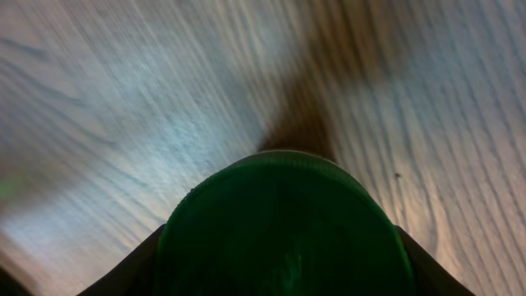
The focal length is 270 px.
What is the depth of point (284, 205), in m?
0.07
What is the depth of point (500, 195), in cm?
14.3
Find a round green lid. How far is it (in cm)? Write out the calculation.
Location: (280, 229)
Edges: (167, 223), (390, 223)
Size in pixels = 390 − 167 = 223 px
Actual size ≈ 5.9 cm
Depth = focal length × actual size ÷ size in pixels = 270 × 5.9 ÷ 223 = 7.1 cm
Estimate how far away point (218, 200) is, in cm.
7.0
